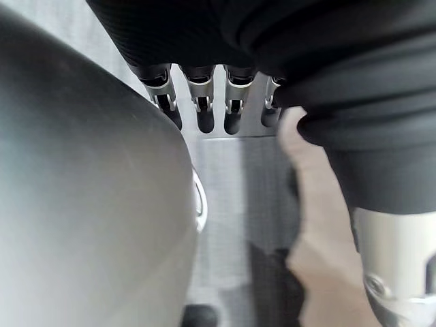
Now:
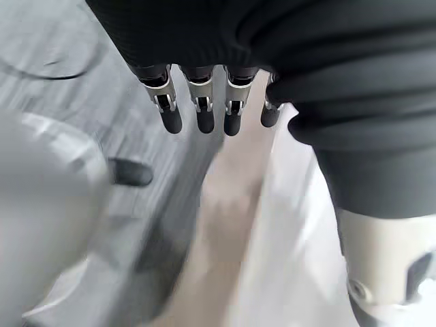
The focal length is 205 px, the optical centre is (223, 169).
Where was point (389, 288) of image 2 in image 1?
on the gripper
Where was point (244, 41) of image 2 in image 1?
on the gripper
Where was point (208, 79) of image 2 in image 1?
on the gripper
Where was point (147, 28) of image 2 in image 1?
on the gripper
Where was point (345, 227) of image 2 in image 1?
on the gripper
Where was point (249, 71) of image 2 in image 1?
on the gripper
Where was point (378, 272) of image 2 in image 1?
on the gripper
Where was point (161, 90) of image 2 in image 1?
on the gripper
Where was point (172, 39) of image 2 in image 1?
on the gripper
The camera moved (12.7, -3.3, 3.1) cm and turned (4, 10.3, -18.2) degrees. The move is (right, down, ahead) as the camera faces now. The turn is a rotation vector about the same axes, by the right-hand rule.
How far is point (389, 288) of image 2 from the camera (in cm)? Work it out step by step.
Same point in image 1: it moves with the camera, so can't triangulate
Depth by eye ≈ 7.1 cm
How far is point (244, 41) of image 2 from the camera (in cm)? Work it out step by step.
Same point in image 1: it moves with the camera, so can't triangulate
Depth by eye ≈ 6.3 cm
